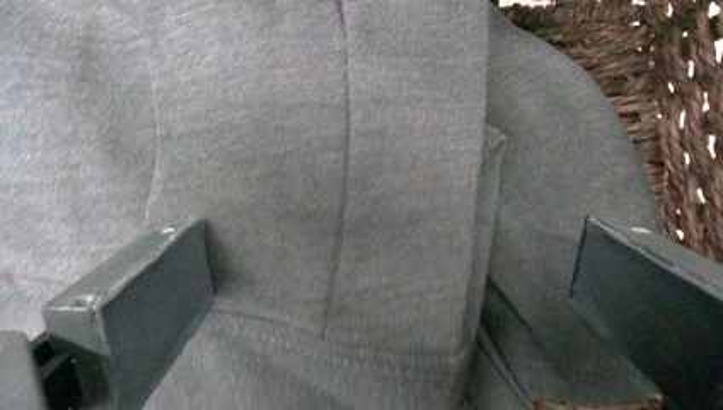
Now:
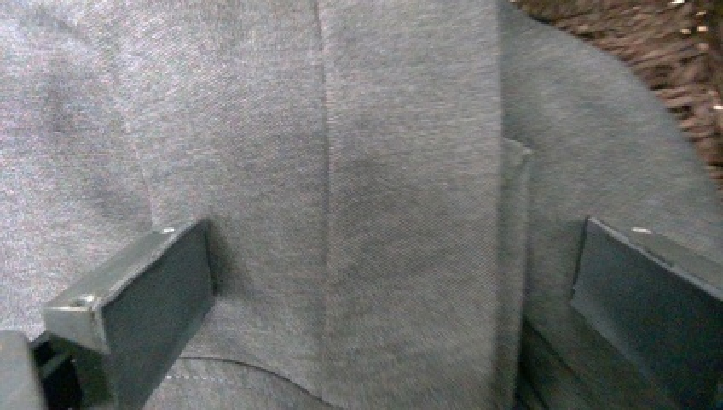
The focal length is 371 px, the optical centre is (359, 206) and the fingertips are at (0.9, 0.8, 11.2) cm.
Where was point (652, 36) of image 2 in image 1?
[613, 51]
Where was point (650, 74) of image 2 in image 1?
[608, 83]
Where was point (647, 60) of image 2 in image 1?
[607, 71]
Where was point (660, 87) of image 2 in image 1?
[616, 95]
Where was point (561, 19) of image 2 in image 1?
[540, 28]
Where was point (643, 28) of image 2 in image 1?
[607, 42]
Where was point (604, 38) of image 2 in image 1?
[574, 48]
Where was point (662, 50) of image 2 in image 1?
[620, 63]
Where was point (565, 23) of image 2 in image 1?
[543, 31]
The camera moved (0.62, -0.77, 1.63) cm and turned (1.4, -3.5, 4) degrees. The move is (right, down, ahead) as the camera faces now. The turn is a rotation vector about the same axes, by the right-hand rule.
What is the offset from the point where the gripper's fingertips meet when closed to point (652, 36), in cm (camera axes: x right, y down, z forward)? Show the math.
Match in image 1: (613, 51)
Lens distortion: small
Corrected for the turn = (613, 51) rotated by (-1.4, 3.5, -4) degrees = (633, 36)
Parallax in x = 633 - 652 = -19 px
Pixels from centre = 633 - 359 = 274 px
Depth = (focal length * move right - pixels from centre * move ahead) / parallax = (371 * 0.62 - 274 * 1.63) / (-19) = (230.02 - 446.62) / (-19) = -216.6 / (-19) = 11.4 cm
Right of the camera = (x - centre x) * depth / focal length = (652 - 359) * 11.4 / 371 = 9.0 cm
Down from the camera = (y - centre y) * depth / focal length = (36 - 206) * 11.4 / 371 = -5.2 cm
From the fingertips = (right, down, depth) - fingertips = (9.0, -5.2, 11.4) - (0.9, 0.8, 11.2) = (8.1, -6.0, 0.2) cm
If I closed now, would that point be between the fingertips? no
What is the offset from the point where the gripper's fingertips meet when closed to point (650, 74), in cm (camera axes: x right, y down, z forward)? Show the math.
Match in image 1: (608, 83)
Lens distortion: small
Corrected for the turn = (608, 83) rotated by (-1.4, 3.5, -4) degrees = (631, 69)
Parallax in x = 631 - 650 = -19 px
Pixels from centre = 631 - 359 = 272 px
Depth = (focal length * move right - pixels from centre * move ahead) / parallax = (371 * 0.62 - 272 * 1.63) / (-19) = (230.02 - 443.36) / (-19) = -213.34 / (-19) = 11.2 cm
Right of the camera = (x - centre x) * depth / focal length = (650 - 359) * 11.2 / 371 = 8.8 cm
Down from the camera = (y - centre y) * depth / focal length = (74 - 206) * 11.2 / 371 = -4.0 cm
From the fingertips = (right, down, depth) - fingertips = (8.8, -4.0, 11.2) - (0.9, 0.8, 11.2) = (7.9, -4.8, 0.0) cm
If I closed now, would that point be between the fingertips? no
